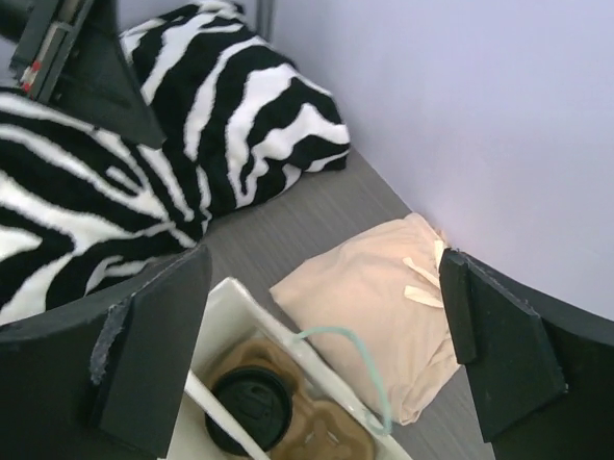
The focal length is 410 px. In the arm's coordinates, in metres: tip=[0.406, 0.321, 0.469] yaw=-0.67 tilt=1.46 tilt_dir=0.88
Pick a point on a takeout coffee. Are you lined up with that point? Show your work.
Takeout coffee: pixel (251, 408)
Spot straight below the gripper: (264, 396)
Gap right in the picture ≈ -0.012 m
Gap up in the picture ≈ -0.011 m
Picture right, in the arm's axes = (cos(yaw), sin(yaw)) = (cos(-0.67), sin(-0.67)) = (0.784, -0.621)
Picture up, in the arm's axes = (-sin(yaw), cos(yaw)) = (0.621, 0.784)
Move = gap right × picture right + gap up × picture up = -0.012 × (0.784, -0.621) + (-0.011) × (0.621, 0.784) = (-0.016, -0.001) m
New position = tip + move = (0.406, 0.321) + (-0.016, -0.001) = (0.390, 0.320) m
Distance to move = √((-0.016)² + (-0.001)²) = 0.016 m
Lined up (within 0.02 m)? 0.016 < 0.02, so yes
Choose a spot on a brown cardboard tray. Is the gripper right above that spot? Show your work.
Brown cardboard tray: pixel (333, 430)
Spot straight below the gripper: (264, 396)
Gap right in the picture ≈ 0.093 m
Gap up in the picture ≈ -0.019 m
Picture right, in the arm's axes = (cos(yaw), sin(yaw)) = (cos(-0.67), sin(-0.67)) = (0.784, -0.621)
Picture up, in the arm's axes = (-sin(yaw), cos(yaw)) = (0.621, 0.784)
Move = gap right × picture right + gap up × picture up = 0.093 × (0.784, -0.621) + (-0.019) × (0.621, 0.784) = (0.061, -0.073) m
New position = tip + move = (0.406, 0.321) + (0.061, -0.073) = (0.467, 0.248) m
Distance to move = √(0.061² + (-0.073)²) = 0.095 m
Lined up (within 0.02 m)? 0.095 ≥ 0.02, so no
